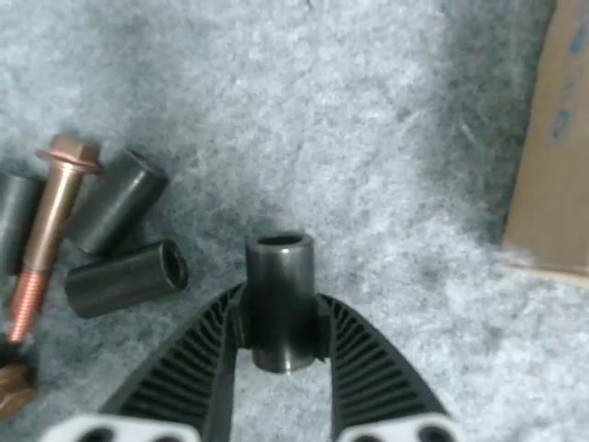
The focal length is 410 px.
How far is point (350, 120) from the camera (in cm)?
14.0
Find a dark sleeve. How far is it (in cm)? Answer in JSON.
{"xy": [279, 272], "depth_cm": 10.8}
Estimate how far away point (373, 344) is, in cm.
10.1
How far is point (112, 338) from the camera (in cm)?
14.1
